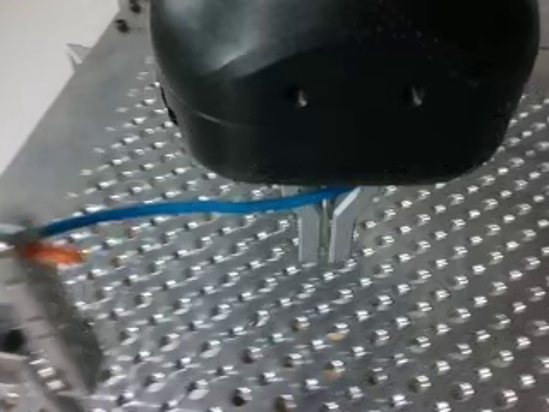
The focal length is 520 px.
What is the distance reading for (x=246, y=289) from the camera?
273 millimetres

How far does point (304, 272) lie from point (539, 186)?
16.3cm

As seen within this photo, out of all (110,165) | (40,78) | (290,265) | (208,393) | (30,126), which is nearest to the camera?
(208,393)

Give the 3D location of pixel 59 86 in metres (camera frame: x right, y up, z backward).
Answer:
(-0.162, 0.090, -0.401)

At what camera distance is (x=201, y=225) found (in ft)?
0.984

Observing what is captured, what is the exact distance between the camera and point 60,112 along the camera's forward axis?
0.360 meters

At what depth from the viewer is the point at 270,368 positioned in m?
0.245

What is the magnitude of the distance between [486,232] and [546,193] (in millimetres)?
53

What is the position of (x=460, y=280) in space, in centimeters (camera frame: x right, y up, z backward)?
(10.0, -4.0, -27.9)

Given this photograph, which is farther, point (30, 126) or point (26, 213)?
point (30, 126)

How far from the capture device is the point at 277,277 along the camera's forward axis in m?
0.278

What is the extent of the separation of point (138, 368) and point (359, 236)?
137 mm

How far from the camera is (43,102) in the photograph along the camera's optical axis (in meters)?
0.386

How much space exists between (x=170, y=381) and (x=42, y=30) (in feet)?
1.159

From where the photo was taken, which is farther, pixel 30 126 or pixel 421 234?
pixel 30 126

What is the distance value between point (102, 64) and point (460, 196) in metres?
0.274

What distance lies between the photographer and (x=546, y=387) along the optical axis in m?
0.242

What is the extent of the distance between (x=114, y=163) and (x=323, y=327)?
0.169 m

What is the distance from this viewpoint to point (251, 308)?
0.870 ft

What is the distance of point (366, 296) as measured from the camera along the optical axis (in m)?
0.271

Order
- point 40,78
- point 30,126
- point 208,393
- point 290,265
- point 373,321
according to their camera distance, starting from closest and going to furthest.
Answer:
point 208,393 → point 373,321 → point 290,265 → point 30,126 → point 40,78

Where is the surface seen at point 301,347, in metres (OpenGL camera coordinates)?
(0.013, -0.069, -0.252)

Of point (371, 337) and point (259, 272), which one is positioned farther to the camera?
point (259, 272)
